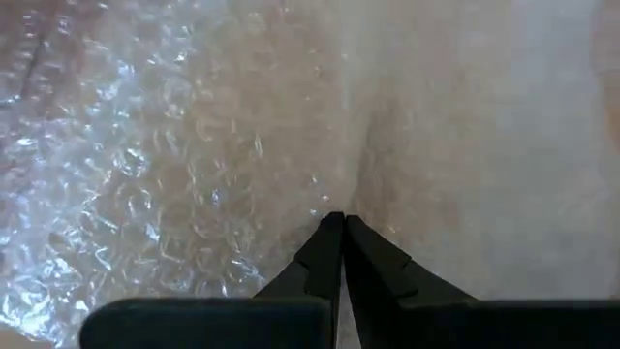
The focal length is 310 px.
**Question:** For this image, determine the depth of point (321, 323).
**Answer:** 3.5 cm

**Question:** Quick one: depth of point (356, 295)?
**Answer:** 8.5 cm

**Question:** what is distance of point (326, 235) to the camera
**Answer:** 8.9 cm

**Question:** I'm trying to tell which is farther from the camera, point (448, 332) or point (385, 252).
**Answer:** point (385, 252)

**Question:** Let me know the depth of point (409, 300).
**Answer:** 5.6 cm

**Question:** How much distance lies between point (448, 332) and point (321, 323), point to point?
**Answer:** 1.8 cm

